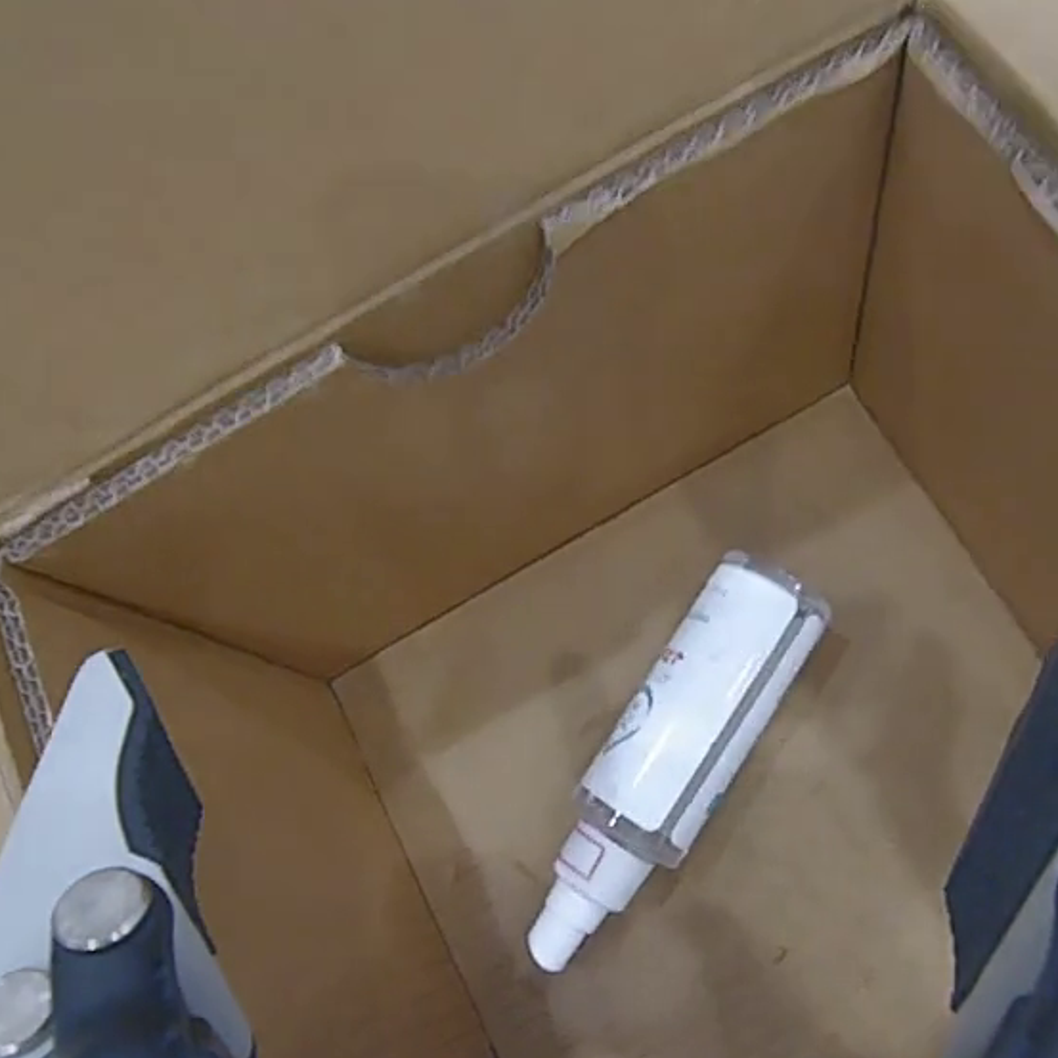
Can you estimate how long the bottle at pixel (689,735) is?
1) 135 mm 2) 71 mm
-> 1)
Can I get the width of the bottle at pixel (689,735)?
1) 39 mm 2) 22 mm 3) 12 mm
-> 1)
Range to the bottle at pixel (689,735)?
1) 270 mm 2) 169 mm 3) 106 mm 4) 67 mm
-> 1)
